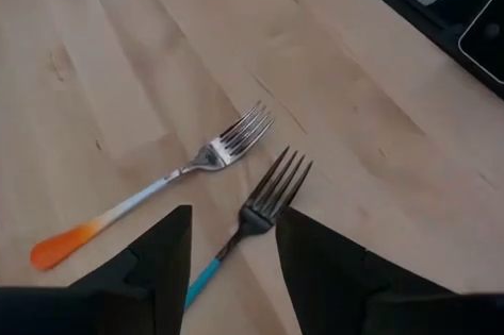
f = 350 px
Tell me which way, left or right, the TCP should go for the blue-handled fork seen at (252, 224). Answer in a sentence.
I'm going with right.
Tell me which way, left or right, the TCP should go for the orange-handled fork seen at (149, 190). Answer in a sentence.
I'm going with left.
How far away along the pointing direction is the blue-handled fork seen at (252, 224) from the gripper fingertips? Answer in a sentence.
I'd say 8.1cm.
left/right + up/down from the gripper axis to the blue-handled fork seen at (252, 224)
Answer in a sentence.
Move the gripper 1.5cm to the right and 4.6cm down.
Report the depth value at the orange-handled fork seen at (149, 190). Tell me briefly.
21.7cm, roughly.
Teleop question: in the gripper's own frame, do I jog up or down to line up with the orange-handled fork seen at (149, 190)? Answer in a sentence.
Move the gripper down.
